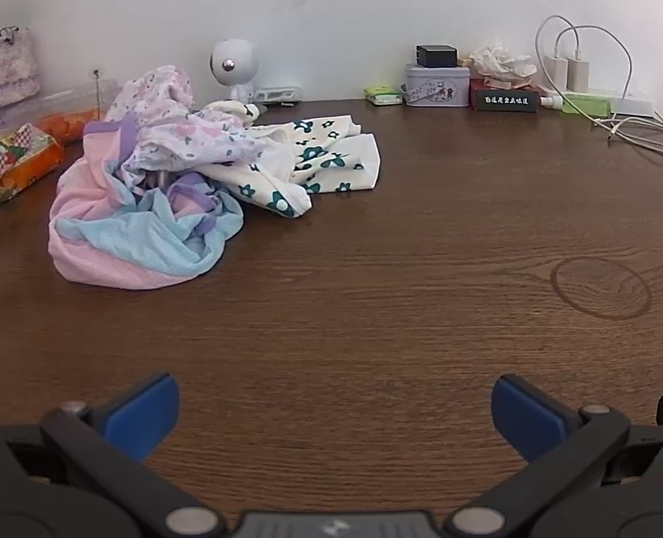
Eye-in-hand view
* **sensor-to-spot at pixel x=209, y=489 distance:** 20.3 cm
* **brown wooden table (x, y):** x=403, y=313
